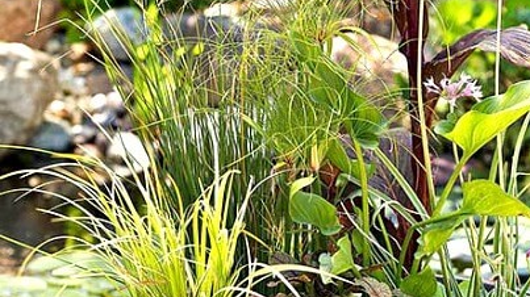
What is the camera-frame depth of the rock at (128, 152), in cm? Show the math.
Edge pixels: (106, 155), (147, 155)
Physical size parallel to the image plane ≈ 19.6 cm
Apparent size = 147 − 106 = 41 px
Focal length ≈ 1330 px
Distance = focal length × physical size / apparent size = 1330 × 19.6 / 41 = 635.8 cm
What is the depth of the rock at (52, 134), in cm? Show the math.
Edge pixels: (32, 138), (73, 137)
Physical size parallel to the image plane ≈ 20.3 cm
Apparent size = √((73 − 32)² + (138 − 137)²) = 41 px
Distance = focal length × physical size / apparent size = 1330 × 20.3 / 41 = 658.5 cm
